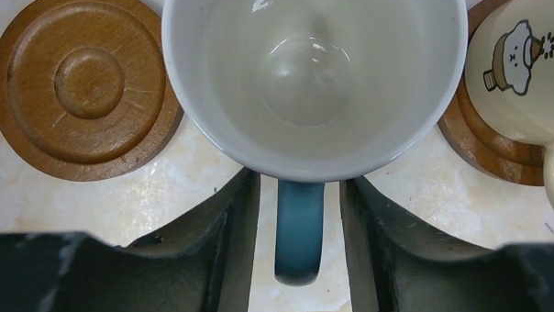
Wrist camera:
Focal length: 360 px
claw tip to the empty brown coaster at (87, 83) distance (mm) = 140
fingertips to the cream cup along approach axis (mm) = 26
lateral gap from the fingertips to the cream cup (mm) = right by 87
